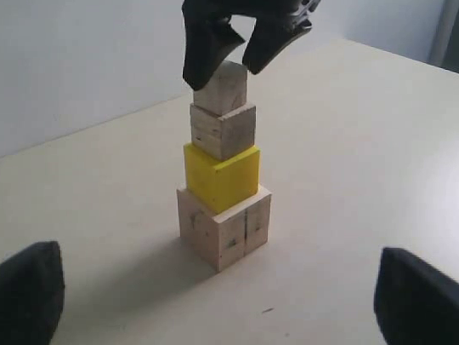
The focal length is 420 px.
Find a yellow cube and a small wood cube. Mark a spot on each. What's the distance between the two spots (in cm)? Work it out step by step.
Yellow cube: pixel (223, 184), depth ≈ 43.3 cm
Small wood cube: pixel (223, 238), depth ≈ 45.7 cm
Offset in the image plane ≈ 6.0 cm
Depth offset = 45.7 − 43.3 = 2.4 cm
Total distance = √(offset in the image plane² + depth offset²) = √(6.0² + 2.4²) = 6.5 cm
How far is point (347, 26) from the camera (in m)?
1.08
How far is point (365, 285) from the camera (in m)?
0.47
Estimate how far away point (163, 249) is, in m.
0.52
